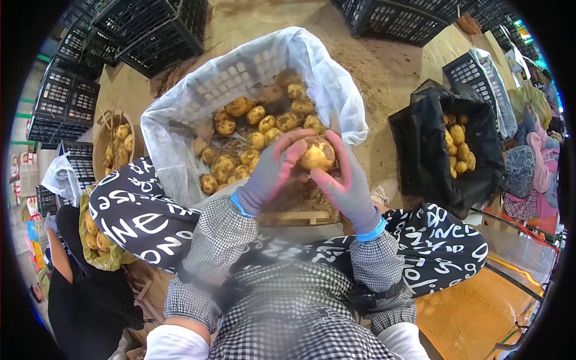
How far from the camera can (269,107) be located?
0.620 m

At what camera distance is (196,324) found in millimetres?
179

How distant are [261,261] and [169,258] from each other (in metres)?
0.186

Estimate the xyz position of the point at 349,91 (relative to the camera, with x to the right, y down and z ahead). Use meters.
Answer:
(0.129, -0.206, 0.365)

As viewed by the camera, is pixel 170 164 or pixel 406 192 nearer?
pixel 170 164

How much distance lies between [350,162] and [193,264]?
30.9 cm

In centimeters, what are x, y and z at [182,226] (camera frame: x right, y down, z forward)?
(-19.9, 7.9, 28.9)

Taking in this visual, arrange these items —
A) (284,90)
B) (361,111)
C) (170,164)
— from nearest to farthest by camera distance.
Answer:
(361,111) → (170,164) → (284,90)

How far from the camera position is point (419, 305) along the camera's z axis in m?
0.513

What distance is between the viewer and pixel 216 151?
60.4cm

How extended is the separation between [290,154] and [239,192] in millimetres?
100

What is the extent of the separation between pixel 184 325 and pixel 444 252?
0.477 m

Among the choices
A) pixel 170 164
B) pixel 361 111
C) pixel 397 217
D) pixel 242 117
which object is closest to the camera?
pixel 361 111

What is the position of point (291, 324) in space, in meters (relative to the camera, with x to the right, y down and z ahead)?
(0.000, 0.212, 0.221)

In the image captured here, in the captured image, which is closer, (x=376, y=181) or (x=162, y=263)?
(x=162, y=263)

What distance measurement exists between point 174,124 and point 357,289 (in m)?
0.672

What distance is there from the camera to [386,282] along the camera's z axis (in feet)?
0.882

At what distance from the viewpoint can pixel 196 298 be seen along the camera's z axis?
0.722 ft

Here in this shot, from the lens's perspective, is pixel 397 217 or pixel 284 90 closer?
pixel 397 217

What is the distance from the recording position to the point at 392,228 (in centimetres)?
45.2

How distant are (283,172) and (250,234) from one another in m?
0.114

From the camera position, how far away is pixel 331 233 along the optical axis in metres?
0.509

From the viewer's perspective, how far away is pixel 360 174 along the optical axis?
11.15 inches
